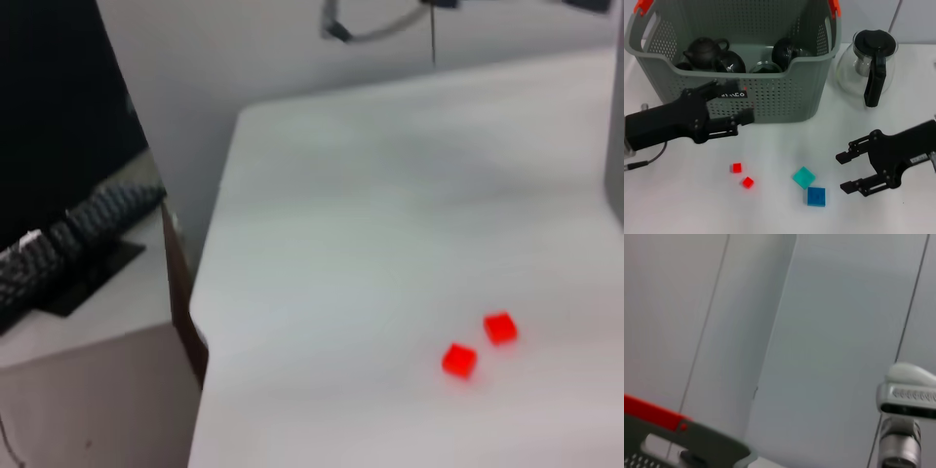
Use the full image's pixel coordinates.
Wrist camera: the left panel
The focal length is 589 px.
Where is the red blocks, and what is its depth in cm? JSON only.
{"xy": [458, 360], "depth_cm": 35.9}
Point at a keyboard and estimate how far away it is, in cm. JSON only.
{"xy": [89, 224], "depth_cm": 95.4}
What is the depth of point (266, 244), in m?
0.50
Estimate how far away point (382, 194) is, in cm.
52.5
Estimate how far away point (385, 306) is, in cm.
41.4
